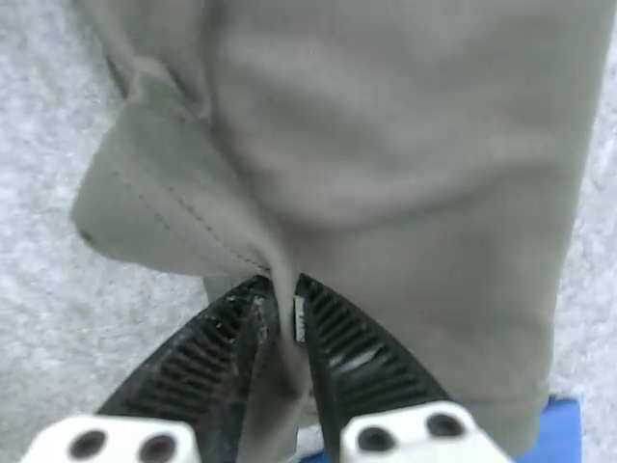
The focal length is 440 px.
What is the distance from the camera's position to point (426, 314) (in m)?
0.161

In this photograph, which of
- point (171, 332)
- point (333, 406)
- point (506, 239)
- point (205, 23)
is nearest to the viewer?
point (333, 406)

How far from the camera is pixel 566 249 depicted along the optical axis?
0.152 m

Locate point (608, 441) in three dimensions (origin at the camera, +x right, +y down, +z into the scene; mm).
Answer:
(164, 115, 232)

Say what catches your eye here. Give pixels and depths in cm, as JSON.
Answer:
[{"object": "royal-blue shirt", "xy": [564, 428], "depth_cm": 20.0}]

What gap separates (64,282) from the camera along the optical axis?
0.161m

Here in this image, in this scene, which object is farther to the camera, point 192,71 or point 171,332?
point 171,332

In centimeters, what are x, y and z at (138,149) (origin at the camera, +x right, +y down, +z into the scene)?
(-5.0, -2.3, 13.3)

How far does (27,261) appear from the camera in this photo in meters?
0.156

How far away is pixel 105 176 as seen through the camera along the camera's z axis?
13.8 centimetres

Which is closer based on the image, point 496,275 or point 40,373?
point 496,275

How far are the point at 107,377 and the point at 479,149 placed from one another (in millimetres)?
168

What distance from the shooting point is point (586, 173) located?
0.161 m

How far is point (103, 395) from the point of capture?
0.613 ft

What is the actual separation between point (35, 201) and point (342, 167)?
103 mm

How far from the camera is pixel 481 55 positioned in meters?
0.128

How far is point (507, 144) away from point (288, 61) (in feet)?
0.236

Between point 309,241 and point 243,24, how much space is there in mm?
71
